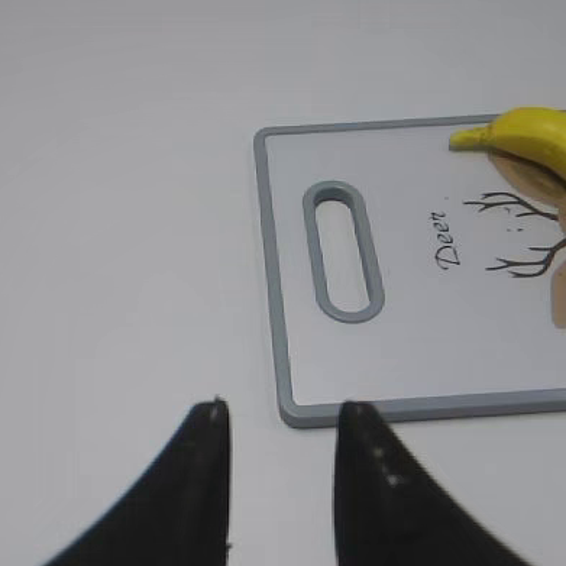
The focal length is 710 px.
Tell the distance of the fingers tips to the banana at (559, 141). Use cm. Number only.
40.1
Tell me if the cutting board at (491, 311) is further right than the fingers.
Yes.
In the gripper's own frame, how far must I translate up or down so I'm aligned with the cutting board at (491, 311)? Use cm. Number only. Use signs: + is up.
-9.4
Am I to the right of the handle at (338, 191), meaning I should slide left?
No.
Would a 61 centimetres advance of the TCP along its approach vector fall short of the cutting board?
No.
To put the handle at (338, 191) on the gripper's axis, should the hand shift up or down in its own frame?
down
